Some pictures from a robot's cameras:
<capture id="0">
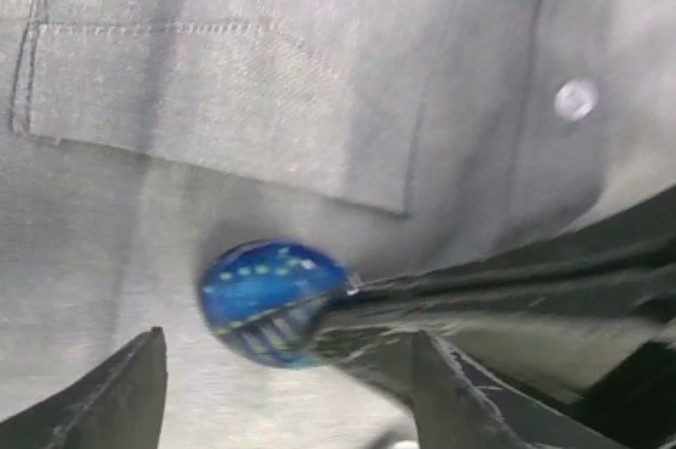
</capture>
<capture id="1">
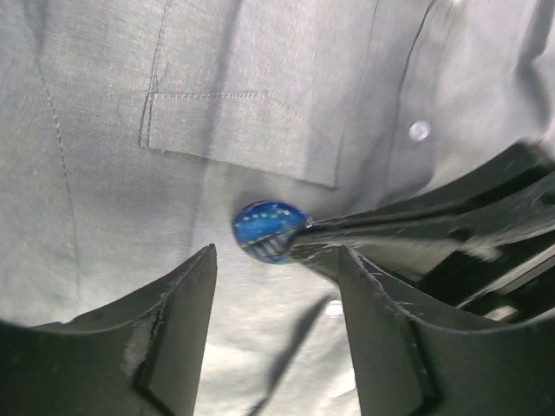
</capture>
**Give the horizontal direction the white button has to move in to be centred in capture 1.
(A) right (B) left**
B

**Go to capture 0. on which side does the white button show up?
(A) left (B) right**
B

